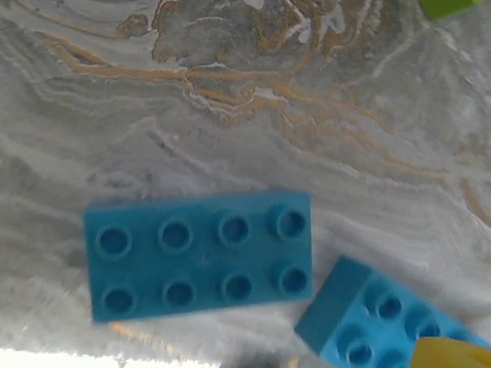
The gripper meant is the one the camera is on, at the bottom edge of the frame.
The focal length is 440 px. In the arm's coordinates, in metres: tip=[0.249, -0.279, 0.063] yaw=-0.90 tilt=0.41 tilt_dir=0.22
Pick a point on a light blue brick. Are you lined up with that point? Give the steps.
Light blue brick: pixel (199, 254)
Going straight down, the gripper lands at: (169, 318)
Error right in the image ~ 0.009 m
Error up in the image ~ 0.016 m
Image right, in the arm's axes = (cos(yaw), sin(yaw)) = (cos(-0.90), sin(-0.90)) = (0.622, -0.783)
Image up, in the arm's axes = (-sin(yaw), cos(yaw)) = (0.783, 0.622)
Move = error right * image right + error up * image up = 0.009 * (0.622, -0.783) + 0.016 * (0.783, 0.622) = (0.018, 0.003) m
Goal = tip + move = (0.249, -0.279) + (0.018, 0.003) = (0.267, -0.276) m
Length of the move = sqrt(0.018**2 + 0.003**2) = 0.018 m
Lined up (within 0.02 m)? 0.018 < 0.02, so yes
